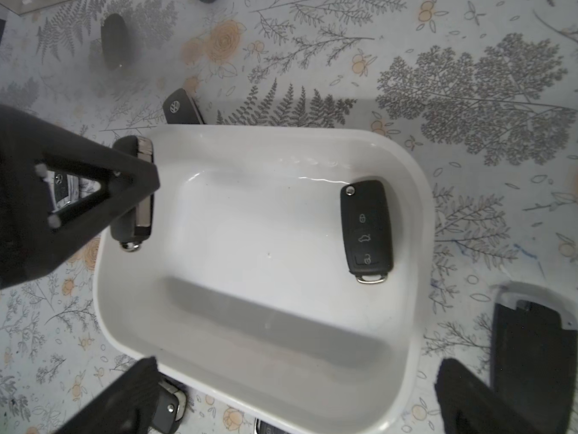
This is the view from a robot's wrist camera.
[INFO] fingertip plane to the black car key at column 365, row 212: 12 centimeters
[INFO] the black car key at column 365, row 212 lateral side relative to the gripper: right
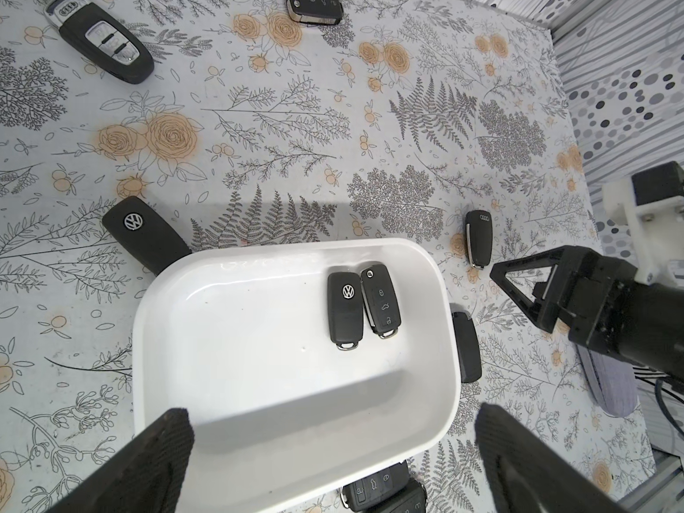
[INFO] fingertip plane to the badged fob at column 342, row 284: 18 centimeters
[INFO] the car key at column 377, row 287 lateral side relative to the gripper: right
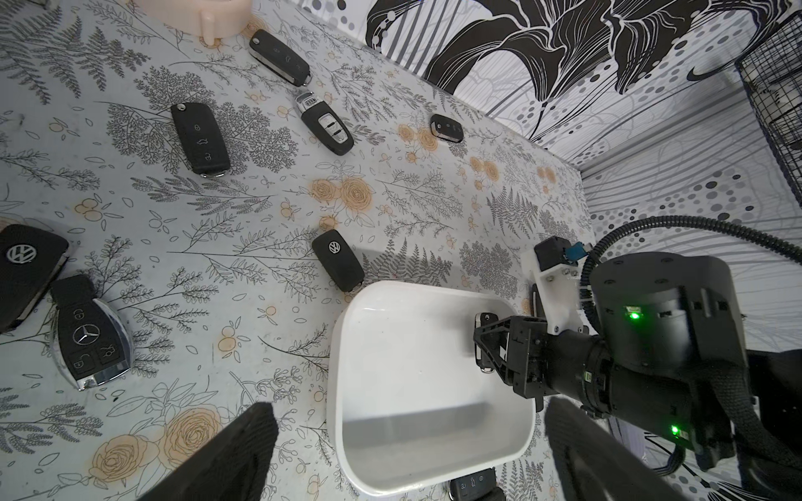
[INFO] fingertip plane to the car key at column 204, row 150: 21 centimeters
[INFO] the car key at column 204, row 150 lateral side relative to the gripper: left
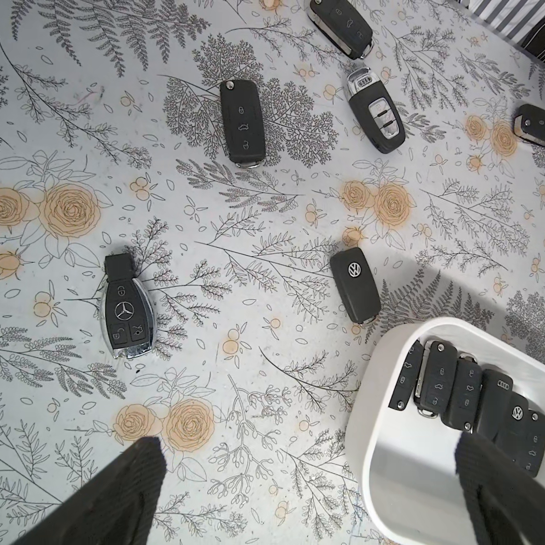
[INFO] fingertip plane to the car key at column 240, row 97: 23 centimeters
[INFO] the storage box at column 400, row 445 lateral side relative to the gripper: right
